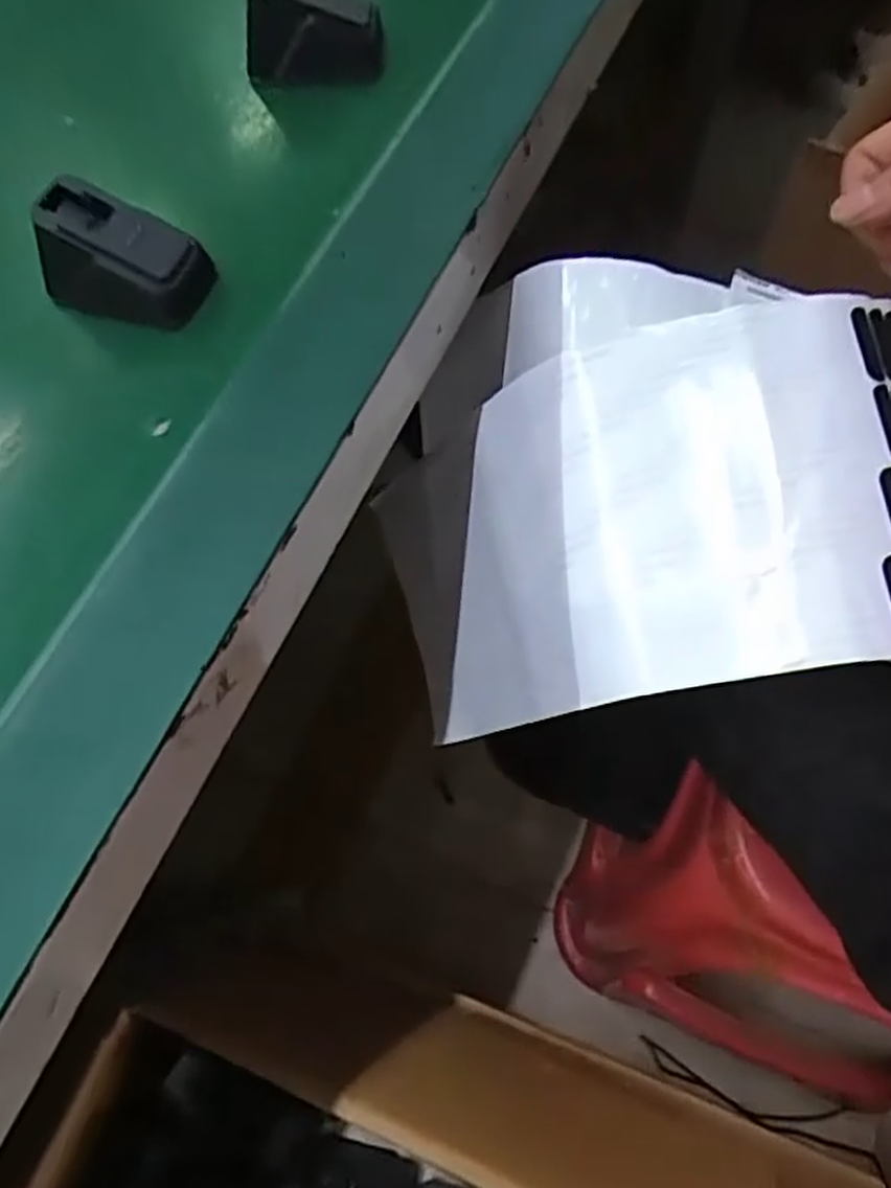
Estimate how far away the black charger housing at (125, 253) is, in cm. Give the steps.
Endpoints: (32, 209), (209, 295)
True span ≈ 8.5 cm
Span in pixels = √((209 - 32)² + (295 - 209)²) = 197 px
Focal length ≈ 820 px
Depth = focal length × true span / span in pixels = 820 × 8.5 / 197 = 35.4 cm
